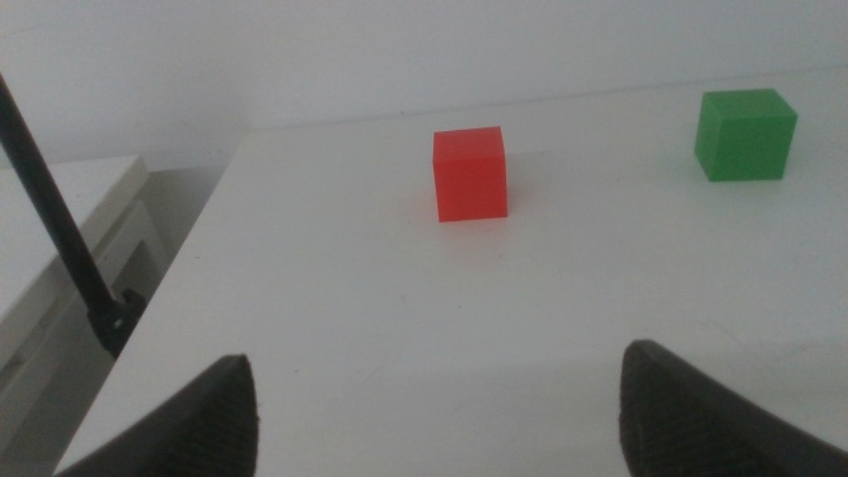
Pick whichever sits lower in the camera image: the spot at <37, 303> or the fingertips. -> the fingertips
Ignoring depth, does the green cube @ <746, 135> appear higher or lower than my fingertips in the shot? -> higher
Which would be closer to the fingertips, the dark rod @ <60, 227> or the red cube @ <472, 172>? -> red cube
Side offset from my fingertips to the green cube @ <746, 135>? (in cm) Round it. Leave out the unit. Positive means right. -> +23
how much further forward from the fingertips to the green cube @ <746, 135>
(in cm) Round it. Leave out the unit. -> 33
